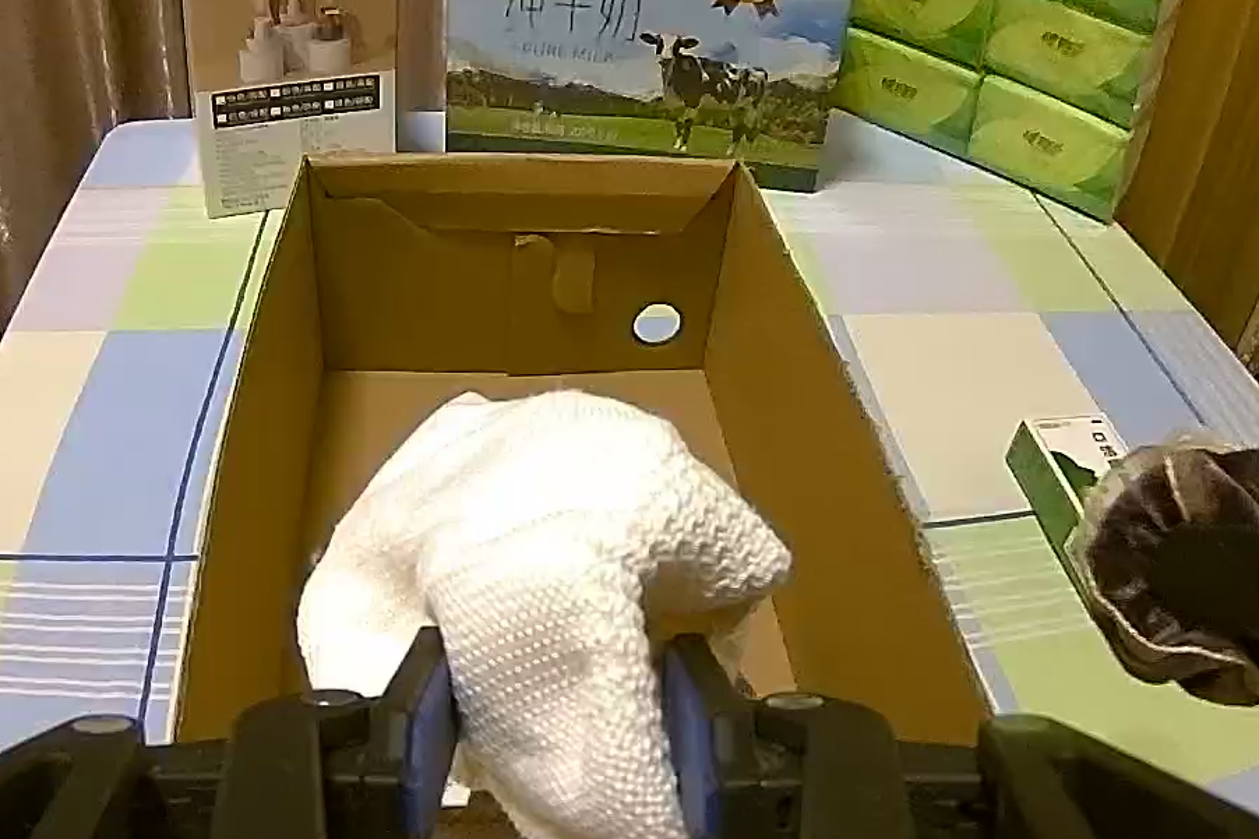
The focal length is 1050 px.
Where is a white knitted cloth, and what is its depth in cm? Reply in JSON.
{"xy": [553, 575], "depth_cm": 13.4}
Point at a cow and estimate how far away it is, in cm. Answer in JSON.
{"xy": [718, 87], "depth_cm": 69.6}
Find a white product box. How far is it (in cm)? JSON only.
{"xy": [291, 52], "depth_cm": 61.0}
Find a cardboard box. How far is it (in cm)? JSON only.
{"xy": [246, 408], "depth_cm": 34.5}
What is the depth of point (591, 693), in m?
0.130
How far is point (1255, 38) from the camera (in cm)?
85.3
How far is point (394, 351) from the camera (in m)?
0.545
